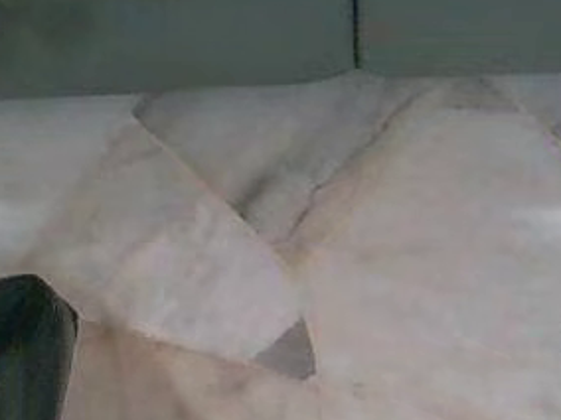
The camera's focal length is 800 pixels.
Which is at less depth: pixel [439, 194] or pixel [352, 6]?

pixel [352, 6]

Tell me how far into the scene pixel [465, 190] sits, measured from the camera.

about 29.2 inches

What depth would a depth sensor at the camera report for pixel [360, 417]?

about 26.5 inches

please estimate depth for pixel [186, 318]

about 28.7 inches

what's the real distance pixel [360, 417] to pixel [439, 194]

about 8.5 inches

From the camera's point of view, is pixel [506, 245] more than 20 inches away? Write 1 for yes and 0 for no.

1

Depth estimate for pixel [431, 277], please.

about 28.1 inches

